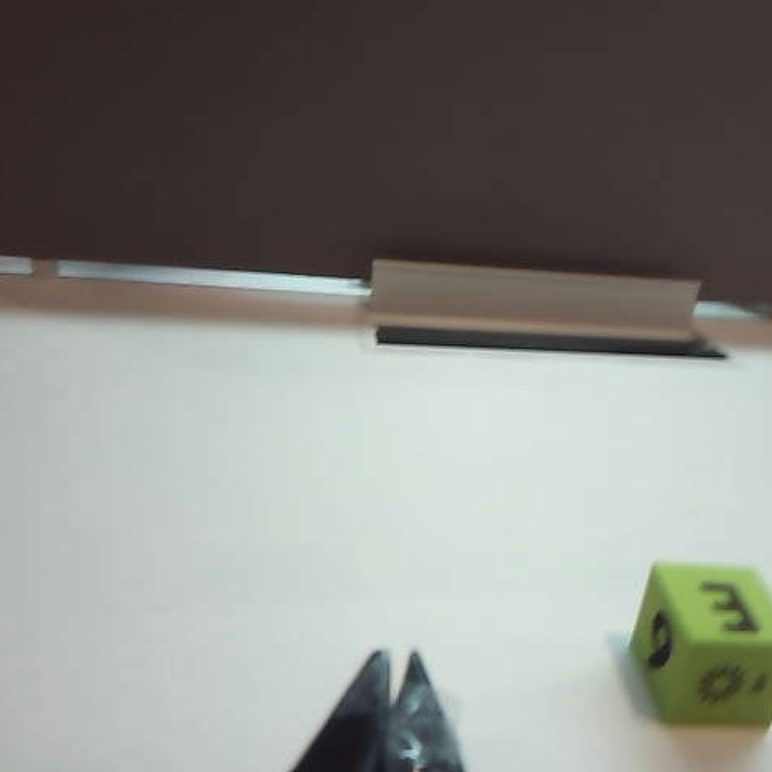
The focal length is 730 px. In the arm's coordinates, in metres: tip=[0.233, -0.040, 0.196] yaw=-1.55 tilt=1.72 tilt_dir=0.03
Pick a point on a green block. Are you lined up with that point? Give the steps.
Green block: pixel (716, 647)
Going straight down, the gripper lands: below the picture
Gap right in the picture ~ 0.128 m
Gap up in the picture ~ 0.177 m
Picture right, in the arm's axes = (cos(yaw), sin(yaw)) = (cos(-1.55), sin(-1.55)) = (0.021, -1.000)
Picture up, in the arm's axes = (-sin(yaw), cos(yaw)) = (1.000, 0.021)
Move = gap right * picture right + gap up * picture up = 0.128 * (0.021, -1.000) + 0.177 * (1.000, 0.021) = (0.180, -0.124) m
Target = tip + move = (0.233, -0.040) + (0.180, -0.124) = (0.413, -0.164) m
Length of the move = sqrt(0.180**2 + (-0.124)**2) = 0.219 m
Lined up (within 0.02 m)? 0.219 >= 0.02, so no
